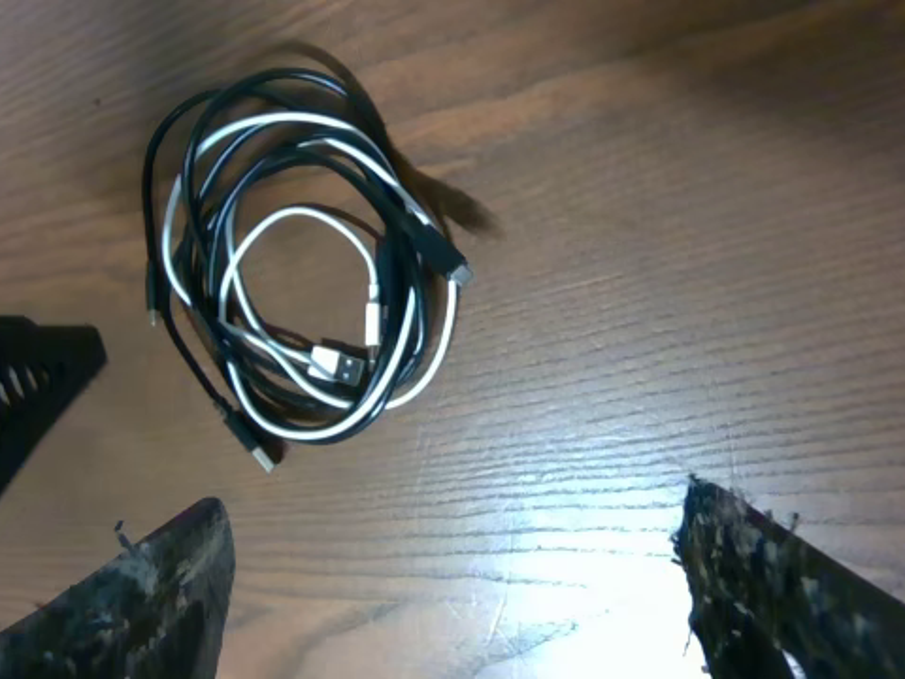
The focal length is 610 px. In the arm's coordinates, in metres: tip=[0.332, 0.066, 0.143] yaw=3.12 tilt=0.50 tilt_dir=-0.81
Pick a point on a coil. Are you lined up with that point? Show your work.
Coil: at (306, 266)
Going straight down, the gripper lands at: (587, 398)
Gap right in the image ~ -0.126 m
Gap up in the image ~ 0.052 m
Image right, in the arm's axes = (cos(yaw), sin(yaw)) = (cos(3.12), sin(3.12)) = (-1.000, 0.022)
Image up, in the arm's axes = (-sin(yaw), cos(yaw)) = (-0.022, -1.000)
Move = gap right * image right + gap up * image up = -0.126 * (-1.000, 0.022) + 0.052 * (-0.022, -1.000) = (0.125, -0.055) m
Target = tip + move = (0.332, 0.066) + (0.125, -0.055) = (0.457, 0.011) m
Length of the move = sqrt(0.125**2 + (-0.055)**2) = 0.137 m
Lined up (within 0.02 m)? 0.137 >= 0.02, so no
